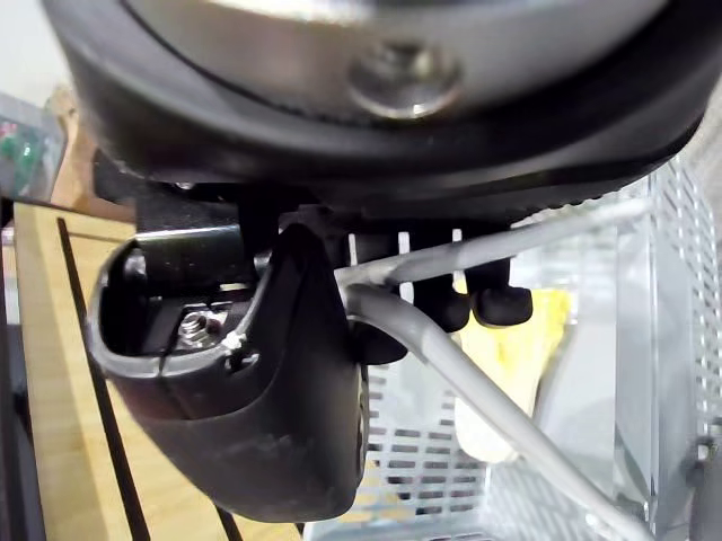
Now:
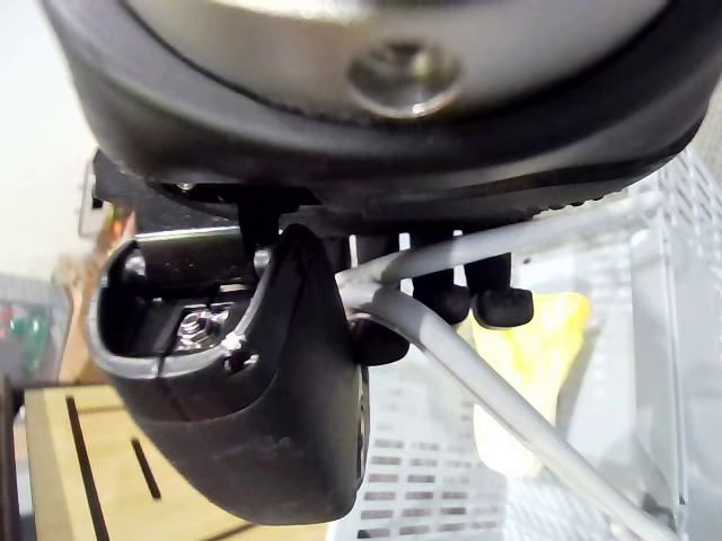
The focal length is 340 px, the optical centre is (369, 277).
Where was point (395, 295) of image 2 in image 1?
moved
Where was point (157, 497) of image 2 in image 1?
hidden
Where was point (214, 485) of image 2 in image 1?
on the gripper
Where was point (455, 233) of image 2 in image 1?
moved
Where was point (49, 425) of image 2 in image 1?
[37, 238]
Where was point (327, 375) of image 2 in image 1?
on the gripper
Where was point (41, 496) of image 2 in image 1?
[25, 298]
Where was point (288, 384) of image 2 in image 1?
on the gripper
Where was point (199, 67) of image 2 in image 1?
on the gripper
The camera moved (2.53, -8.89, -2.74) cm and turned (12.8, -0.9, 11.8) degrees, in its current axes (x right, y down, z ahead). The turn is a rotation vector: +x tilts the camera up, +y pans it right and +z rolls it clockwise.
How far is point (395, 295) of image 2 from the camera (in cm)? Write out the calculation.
Match in image 1: it moved, so can't triangulate
Estimated depth ≈ 9.5 cm
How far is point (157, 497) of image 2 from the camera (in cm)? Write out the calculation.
Match in image 1: hidden, so can't triangulate
Estimated depth ≈ 57.3 cm
